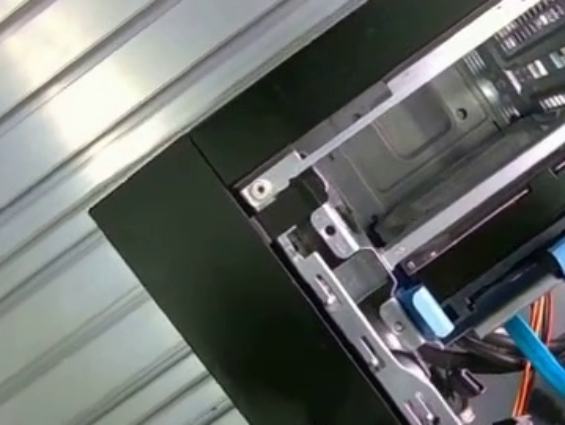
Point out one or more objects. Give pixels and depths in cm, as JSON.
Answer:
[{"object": "disk", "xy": [491, 243], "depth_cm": 18.7}]

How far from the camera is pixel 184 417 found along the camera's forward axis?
36.1 cm

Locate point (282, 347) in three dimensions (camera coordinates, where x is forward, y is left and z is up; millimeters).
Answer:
(174, 0, -38)

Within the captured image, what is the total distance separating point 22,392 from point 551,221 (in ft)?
1.017

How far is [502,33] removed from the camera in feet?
0.970

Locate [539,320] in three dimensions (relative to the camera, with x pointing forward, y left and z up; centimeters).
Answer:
(26.6, -11.4, -4.8)

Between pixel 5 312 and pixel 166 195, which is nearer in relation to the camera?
pixel 166 195

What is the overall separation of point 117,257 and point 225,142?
0.679 feet

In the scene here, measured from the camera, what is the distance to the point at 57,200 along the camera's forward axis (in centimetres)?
35.8

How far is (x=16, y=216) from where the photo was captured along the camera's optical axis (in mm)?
360

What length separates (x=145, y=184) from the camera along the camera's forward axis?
173 millimetres

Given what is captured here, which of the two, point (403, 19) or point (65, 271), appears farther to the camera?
point (65, 271)

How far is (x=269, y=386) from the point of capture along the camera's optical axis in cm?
17.6

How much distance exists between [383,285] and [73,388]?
24.2 cm

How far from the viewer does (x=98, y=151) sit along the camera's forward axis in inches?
13.92

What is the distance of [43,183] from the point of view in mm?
358

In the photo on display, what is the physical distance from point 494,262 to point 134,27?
0.244 meters
